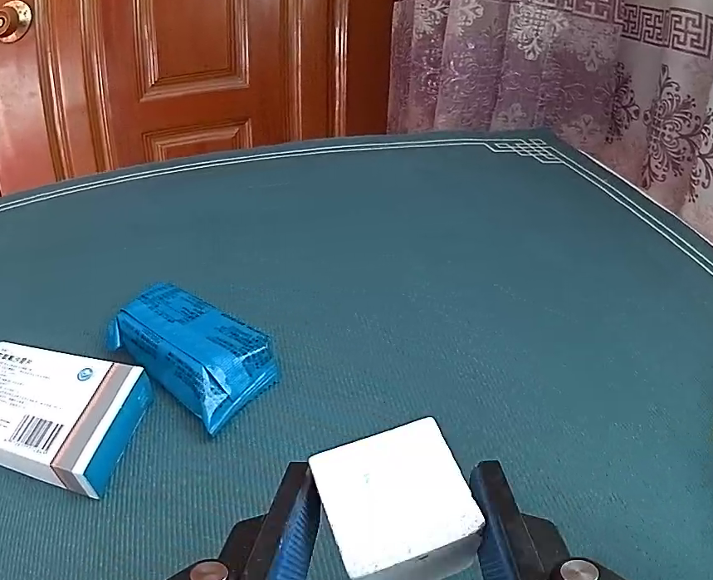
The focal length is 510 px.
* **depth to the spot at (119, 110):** 30.1 inches
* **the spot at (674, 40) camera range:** 16.6 inches
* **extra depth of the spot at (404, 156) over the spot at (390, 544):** 16.0 inches
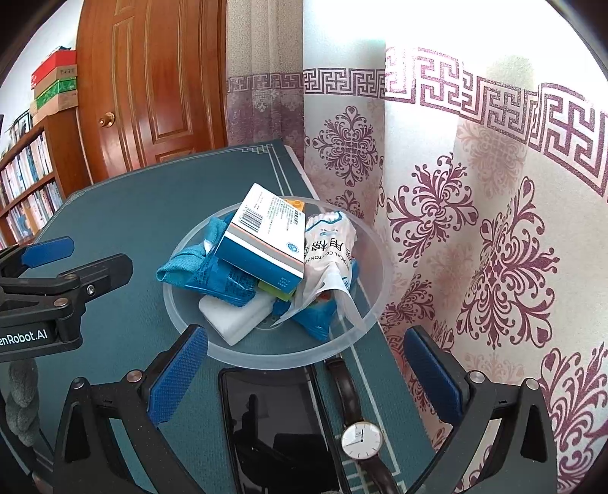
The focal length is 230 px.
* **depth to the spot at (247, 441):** 4.9 inches
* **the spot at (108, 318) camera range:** 7.7 inches
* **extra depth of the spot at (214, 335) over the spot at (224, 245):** 1.7 inches
